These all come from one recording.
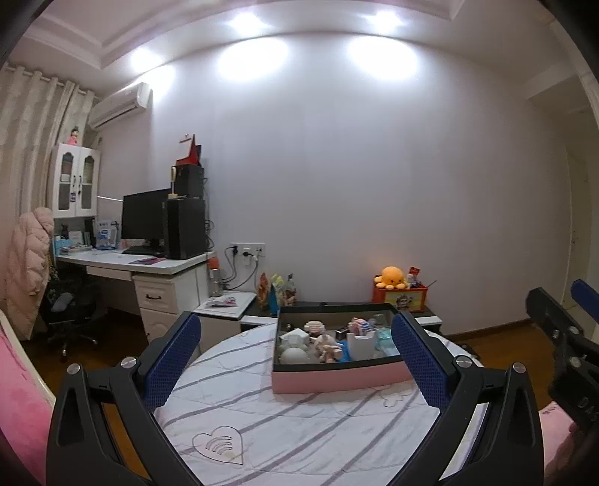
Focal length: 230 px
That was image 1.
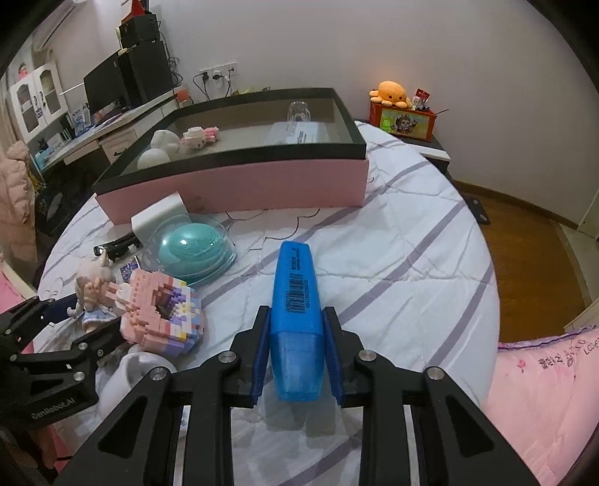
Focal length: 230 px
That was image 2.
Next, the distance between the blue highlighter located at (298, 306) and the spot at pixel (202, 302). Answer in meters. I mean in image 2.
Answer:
0.07 m.
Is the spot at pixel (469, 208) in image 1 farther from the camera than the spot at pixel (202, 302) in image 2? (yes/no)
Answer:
Yes.
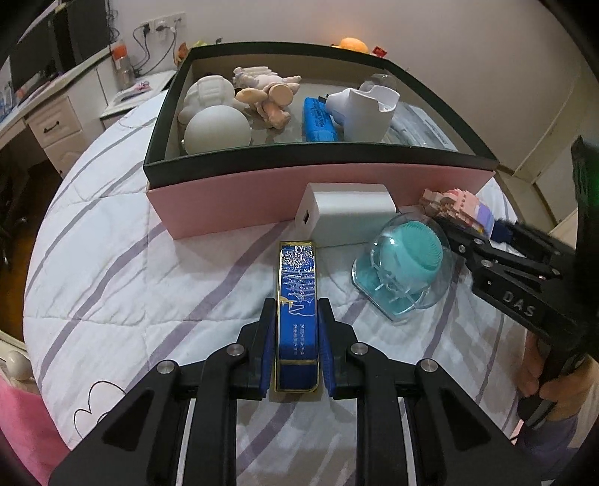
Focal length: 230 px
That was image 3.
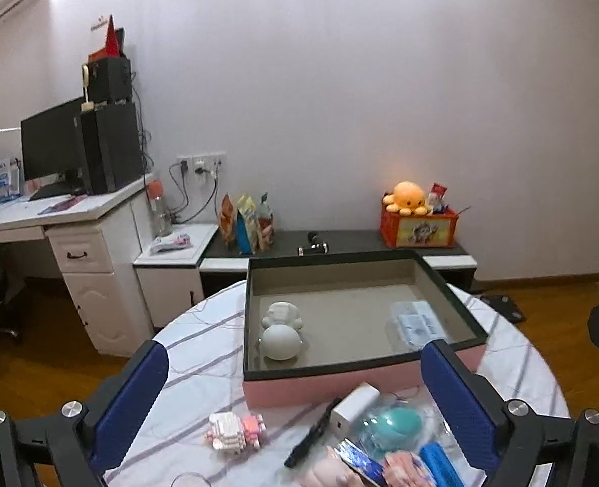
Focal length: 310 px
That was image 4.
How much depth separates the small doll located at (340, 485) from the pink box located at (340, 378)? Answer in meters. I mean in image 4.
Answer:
0.10 m.
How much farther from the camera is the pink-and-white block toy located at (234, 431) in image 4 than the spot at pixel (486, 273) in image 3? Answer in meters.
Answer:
0.16 m.
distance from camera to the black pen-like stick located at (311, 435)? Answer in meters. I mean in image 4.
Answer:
0.25 m.
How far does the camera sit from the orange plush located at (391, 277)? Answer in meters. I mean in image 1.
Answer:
1.26 m.
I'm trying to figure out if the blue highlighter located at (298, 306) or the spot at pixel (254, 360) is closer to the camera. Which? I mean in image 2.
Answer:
The spot at pixel (254, 360).
